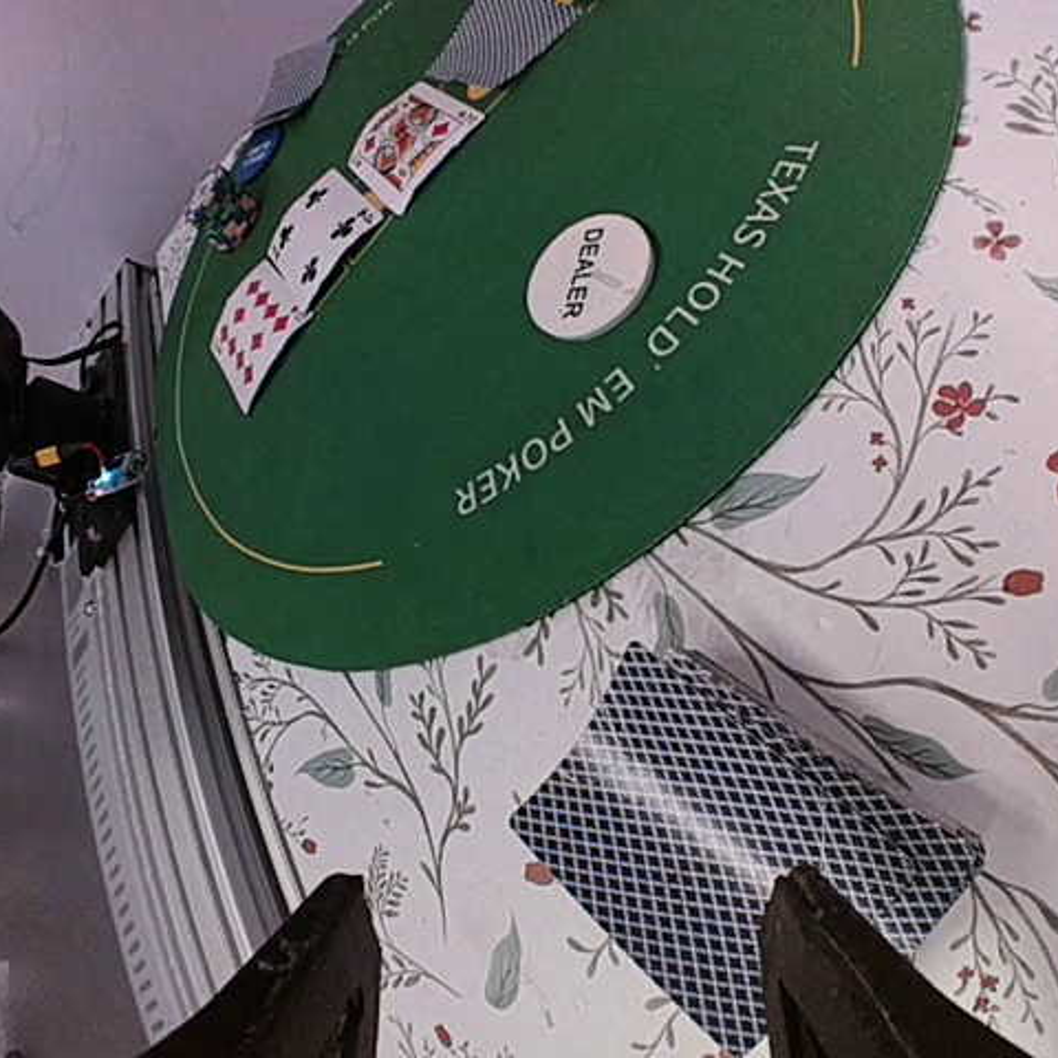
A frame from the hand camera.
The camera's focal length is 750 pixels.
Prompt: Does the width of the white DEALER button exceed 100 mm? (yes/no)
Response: no

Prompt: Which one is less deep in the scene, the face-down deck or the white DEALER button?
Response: the face-down deck

